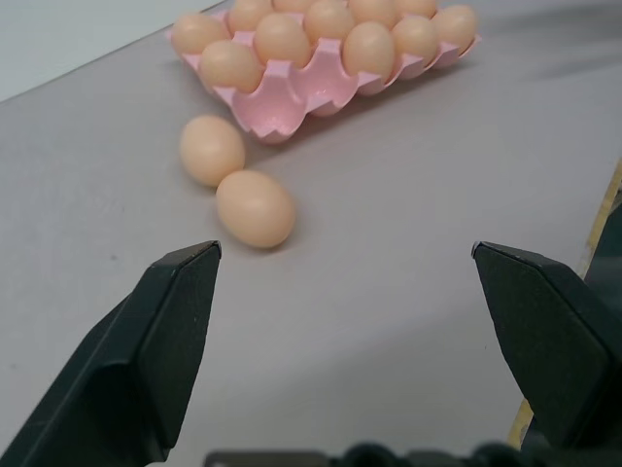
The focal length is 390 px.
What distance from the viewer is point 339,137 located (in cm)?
27.8

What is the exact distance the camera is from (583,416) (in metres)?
0.063

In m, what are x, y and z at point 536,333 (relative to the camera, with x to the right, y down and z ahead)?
(0.046, 0.020, 0.076)

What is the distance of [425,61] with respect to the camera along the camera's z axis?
0.299 m

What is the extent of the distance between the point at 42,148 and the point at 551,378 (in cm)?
31.3

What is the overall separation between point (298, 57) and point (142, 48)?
156 mm

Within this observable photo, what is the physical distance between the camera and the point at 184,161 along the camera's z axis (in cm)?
23.0

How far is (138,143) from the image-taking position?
0.265m

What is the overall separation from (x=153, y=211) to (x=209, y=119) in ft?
0.217

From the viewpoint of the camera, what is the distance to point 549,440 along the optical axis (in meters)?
0.071

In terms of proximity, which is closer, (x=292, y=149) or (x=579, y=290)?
(x=579, y=290)

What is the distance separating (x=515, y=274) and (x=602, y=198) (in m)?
0.232

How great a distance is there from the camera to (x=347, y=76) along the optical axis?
281 mm

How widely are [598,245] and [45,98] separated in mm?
406

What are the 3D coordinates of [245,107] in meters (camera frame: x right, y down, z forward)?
(-0.046, -0.089, 0.262)

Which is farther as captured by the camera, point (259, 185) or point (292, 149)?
point (292, 149)

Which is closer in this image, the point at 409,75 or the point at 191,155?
the point at 191,155

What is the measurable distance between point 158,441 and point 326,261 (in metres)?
0.154

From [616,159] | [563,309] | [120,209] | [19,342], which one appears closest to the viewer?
[563,309]

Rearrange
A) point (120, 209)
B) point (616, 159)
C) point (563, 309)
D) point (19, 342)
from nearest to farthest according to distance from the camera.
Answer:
point (563, 309) → point (19, 342) → point (120, 209) → point (616, 159)

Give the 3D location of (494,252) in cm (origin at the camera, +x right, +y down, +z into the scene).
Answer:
(4.6, 0.4, 9.5)

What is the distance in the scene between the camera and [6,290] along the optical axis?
0.200 m

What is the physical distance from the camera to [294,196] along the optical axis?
243 mm
